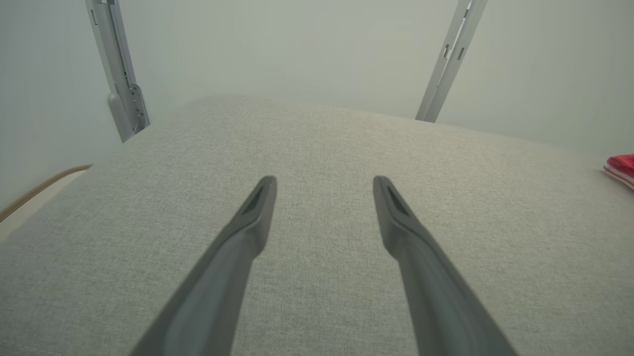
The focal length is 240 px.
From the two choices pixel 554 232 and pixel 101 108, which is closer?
pixel 554 232

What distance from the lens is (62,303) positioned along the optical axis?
162mm

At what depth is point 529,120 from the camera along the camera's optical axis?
2.609 ft

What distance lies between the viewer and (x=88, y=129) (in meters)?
0.614

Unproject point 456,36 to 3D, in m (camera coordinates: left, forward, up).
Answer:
(-0.404, 0.675, 0.387)

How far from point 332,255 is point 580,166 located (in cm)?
54.0

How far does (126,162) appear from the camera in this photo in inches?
11.20

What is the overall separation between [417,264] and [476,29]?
84.6 centimetres

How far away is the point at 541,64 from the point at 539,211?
686 millimetres

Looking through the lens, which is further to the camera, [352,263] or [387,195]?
[352,263]

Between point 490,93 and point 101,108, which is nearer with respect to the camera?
point 101,108

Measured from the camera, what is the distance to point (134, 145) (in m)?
0.321

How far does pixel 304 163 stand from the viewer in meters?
0.308

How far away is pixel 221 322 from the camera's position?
2.37 inches

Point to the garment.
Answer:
(622, 166)

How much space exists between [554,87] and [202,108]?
1.021 metres

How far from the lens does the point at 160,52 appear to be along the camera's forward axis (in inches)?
29.12

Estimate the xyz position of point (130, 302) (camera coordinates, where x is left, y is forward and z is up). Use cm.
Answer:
(13.6, 16.9, -9.7)
